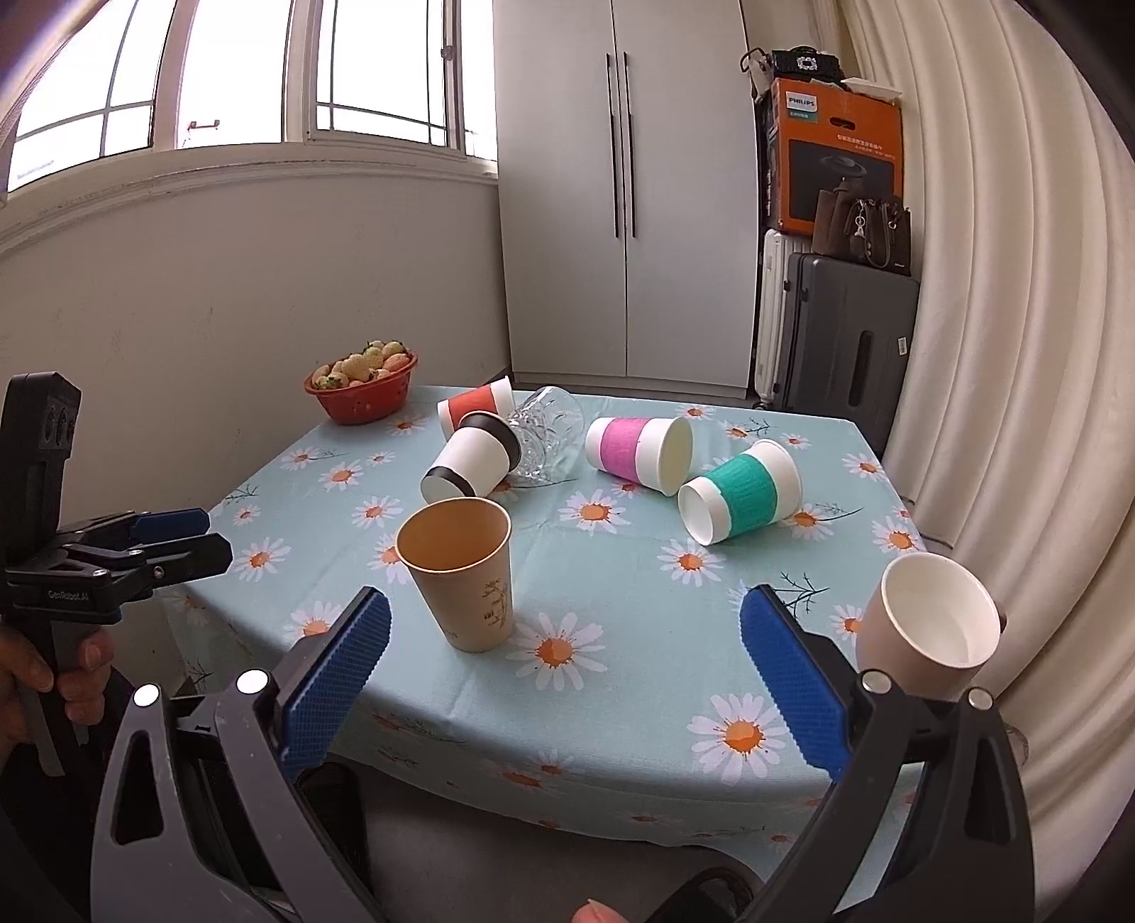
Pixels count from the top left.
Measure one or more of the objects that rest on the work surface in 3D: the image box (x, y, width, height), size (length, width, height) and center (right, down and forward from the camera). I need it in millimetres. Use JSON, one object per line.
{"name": "brown paper cup", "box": [396, 497, 118, 155], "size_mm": [70, 68, 87], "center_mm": [-65, 78, 273]}

